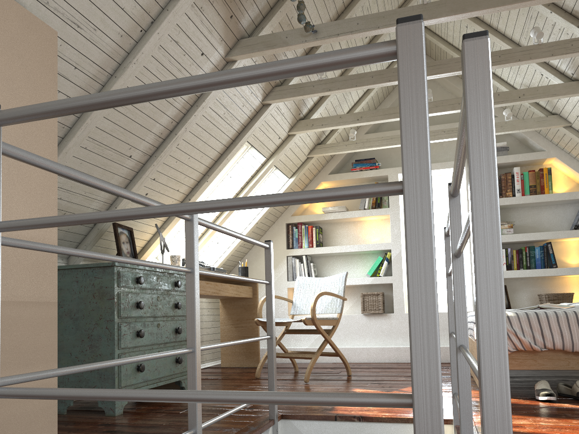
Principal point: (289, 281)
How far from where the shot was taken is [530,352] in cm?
268

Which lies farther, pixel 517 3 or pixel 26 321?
pixel 517 3

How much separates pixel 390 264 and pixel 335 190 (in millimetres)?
4393

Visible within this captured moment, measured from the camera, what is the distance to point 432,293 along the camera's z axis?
22.0 inches

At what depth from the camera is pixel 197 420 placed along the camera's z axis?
60.5 inches

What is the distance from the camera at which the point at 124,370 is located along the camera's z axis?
2519 millimetres

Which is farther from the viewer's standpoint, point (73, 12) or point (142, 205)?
point (142, 205)

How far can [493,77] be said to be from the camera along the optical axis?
13.3 feet

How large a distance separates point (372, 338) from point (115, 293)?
111 inches

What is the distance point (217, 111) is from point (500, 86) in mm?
2481

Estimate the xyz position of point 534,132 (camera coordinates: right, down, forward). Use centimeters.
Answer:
(217, -132, 440)

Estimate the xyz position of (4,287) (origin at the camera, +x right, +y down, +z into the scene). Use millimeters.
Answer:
(-893, 18, 1556)

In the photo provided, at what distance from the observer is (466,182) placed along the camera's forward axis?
4541 millimetres

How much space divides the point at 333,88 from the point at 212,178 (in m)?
1.01

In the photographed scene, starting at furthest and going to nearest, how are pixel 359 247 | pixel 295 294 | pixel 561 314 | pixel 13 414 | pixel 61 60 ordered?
pixel 359 247 > pixel 295 294 > pixel 561 314 > pixel 61 60 > pixel 13 414

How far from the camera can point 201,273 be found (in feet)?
5.35

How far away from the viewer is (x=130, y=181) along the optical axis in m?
2.89

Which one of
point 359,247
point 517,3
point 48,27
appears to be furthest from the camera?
point 359,247

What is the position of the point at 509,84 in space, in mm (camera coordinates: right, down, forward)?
(1783, -1597, 4026)

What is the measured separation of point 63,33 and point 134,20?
328 mm

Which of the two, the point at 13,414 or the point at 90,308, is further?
the point at 90,308

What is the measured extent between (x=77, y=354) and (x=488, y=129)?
7.89 ft

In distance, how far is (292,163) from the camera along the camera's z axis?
14.2 ft
